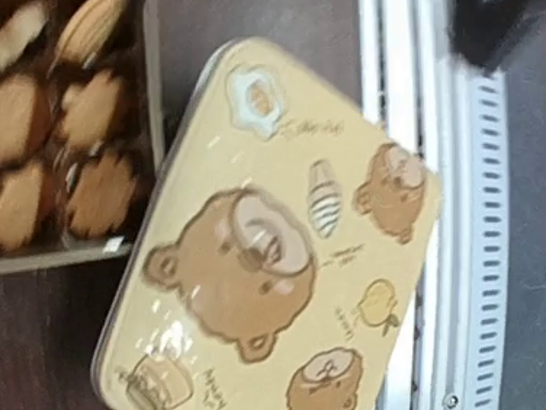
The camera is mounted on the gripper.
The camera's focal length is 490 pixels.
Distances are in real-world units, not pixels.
The spot at pixel [418, 96] lies at a distance from the spot at pixel [109, 263] of about 23 centimetres.
The spot at pixel [109, 263] lies at roughly 26 centimetres from the camera.
Looking at the spot at pixel [99, 188] and the spot at pixel [418, 96], the one further back is the spot at pixel [418, 96].
By my estimate, the spot at pixel [369, 5] is 31 centimetres from the camera.
